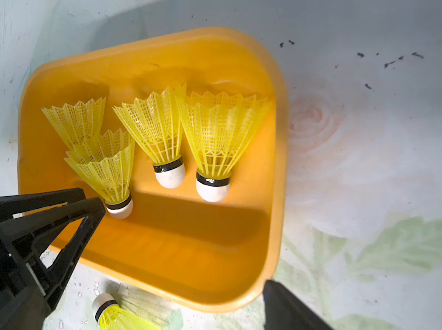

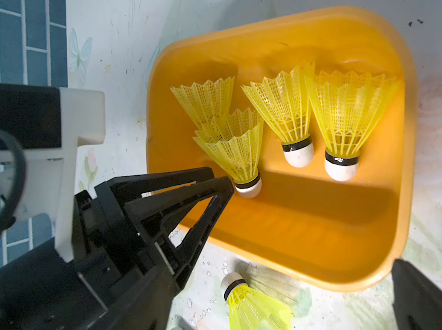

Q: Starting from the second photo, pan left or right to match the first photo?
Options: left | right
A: right
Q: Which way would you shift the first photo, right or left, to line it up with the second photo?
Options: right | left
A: right
